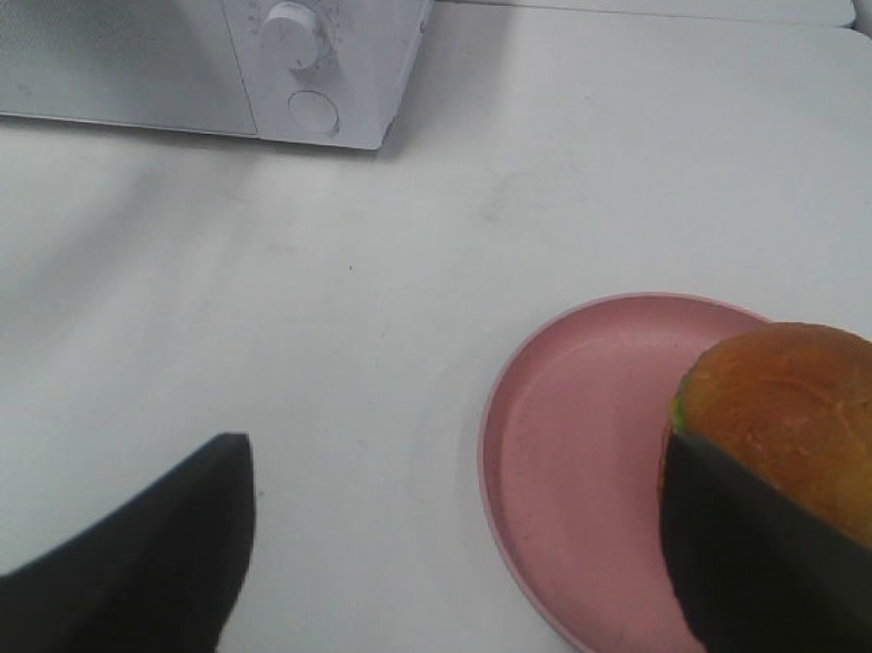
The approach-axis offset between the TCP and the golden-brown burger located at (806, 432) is 12 cm.
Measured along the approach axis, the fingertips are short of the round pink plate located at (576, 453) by 22 cm.
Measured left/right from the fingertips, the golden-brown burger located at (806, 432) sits 13 cm to the right.
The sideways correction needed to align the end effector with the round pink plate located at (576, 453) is 7 cm to the right.
